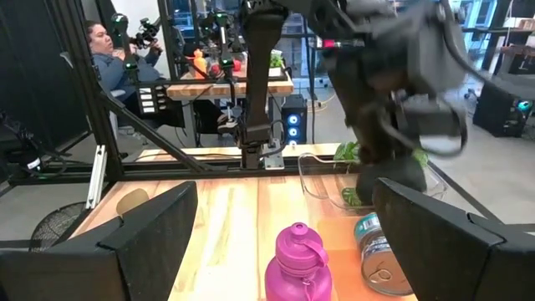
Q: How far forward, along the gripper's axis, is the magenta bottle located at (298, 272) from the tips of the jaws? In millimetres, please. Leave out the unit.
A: 102
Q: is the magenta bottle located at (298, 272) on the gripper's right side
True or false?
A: True.
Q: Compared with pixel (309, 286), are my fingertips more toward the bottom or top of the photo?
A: Top.
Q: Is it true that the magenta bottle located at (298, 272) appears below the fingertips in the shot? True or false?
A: True.
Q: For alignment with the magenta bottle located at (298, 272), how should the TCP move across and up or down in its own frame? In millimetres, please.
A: 20 right, 144 down
